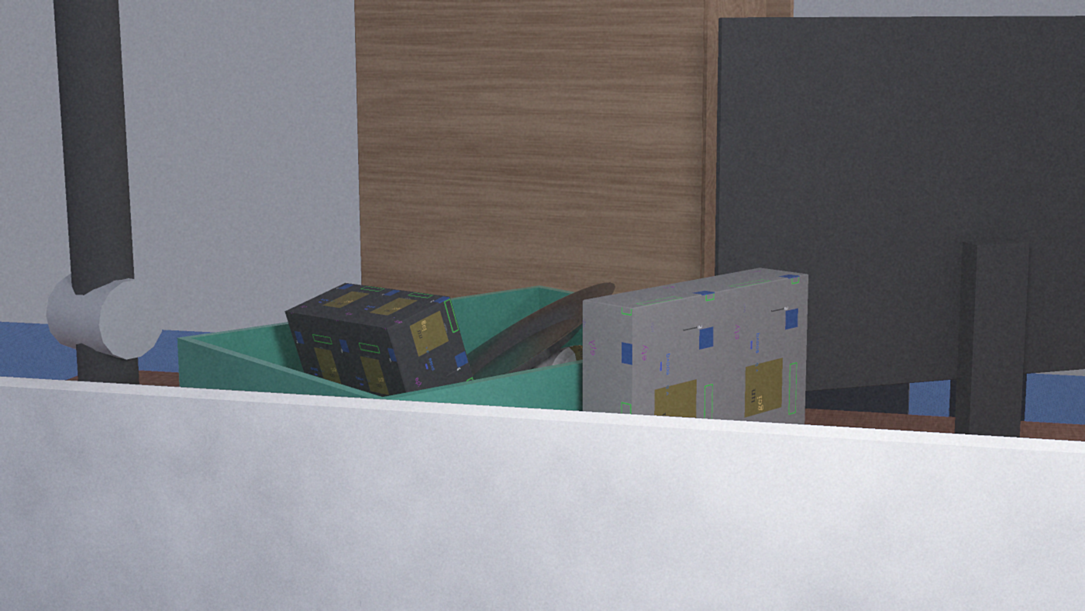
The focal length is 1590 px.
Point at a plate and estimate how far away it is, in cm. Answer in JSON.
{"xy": [534, 336], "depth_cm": 143.6}
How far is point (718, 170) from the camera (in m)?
1.393
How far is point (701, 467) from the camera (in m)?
0.754
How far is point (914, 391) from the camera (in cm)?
535.4
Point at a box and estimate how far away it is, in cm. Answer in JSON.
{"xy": [380, 340], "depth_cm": 123.4}
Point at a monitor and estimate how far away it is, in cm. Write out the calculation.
Location: (913, 195)
Edge pixels: (899, 16), (899, 383)
Size in pixels = 383 − 16 = 367 px
Actual size ≈ 33.7 cm
Distance = focal length × actual size ÷ size in pixels = 1590 × 33.7 ÷ 367 = 146.0 cm
